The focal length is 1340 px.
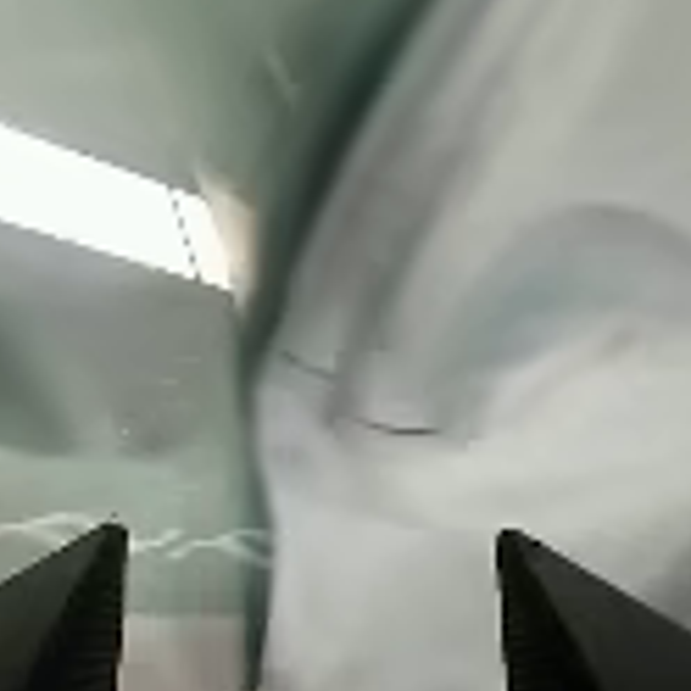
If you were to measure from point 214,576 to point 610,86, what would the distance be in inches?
4.28

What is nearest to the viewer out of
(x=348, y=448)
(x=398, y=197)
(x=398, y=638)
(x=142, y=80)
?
(x=142, y=80)

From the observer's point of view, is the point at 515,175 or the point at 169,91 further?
the point at 515,175

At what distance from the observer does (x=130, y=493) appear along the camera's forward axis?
200mm

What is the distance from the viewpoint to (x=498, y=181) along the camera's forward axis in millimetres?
183

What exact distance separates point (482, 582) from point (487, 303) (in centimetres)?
9.5

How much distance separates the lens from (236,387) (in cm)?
19.1

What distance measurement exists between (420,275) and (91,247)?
0.176 feet

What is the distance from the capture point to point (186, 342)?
7.01 inches

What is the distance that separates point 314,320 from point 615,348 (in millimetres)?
69

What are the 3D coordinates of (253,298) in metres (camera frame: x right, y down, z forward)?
(-0.012, -0.006, 0.177)

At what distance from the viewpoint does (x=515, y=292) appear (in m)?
0.208

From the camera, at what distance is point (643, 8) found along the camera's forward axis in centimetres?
16.9

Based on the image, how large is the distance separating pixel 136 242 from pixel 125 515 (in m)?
0.059

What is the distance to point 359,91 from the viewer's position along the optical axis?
15.7 centimetres

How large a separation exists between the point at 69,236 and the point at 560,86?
0.066 meters

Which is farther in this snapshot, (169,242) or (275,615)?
(275,615)

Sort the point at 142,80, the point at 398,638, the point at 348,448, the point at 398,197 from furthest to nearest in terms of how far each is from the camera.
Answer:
the point at 398,638 → the point at 348,448 → the point at 398,197 → the point at 142,80

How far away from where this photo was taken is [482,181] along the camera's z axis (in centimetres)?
18.1

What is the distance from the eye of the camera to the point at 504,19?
159mm

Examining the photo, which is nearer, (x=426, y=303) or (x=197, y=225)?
(x=197, y=225)

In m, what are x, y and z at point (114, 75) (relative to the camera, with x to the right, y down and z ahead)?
(-0.024, -0.028, 0.139)

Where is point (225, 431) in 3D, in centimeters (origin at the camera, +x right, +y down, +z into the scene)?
(-1.8, 1.3, 19.9)
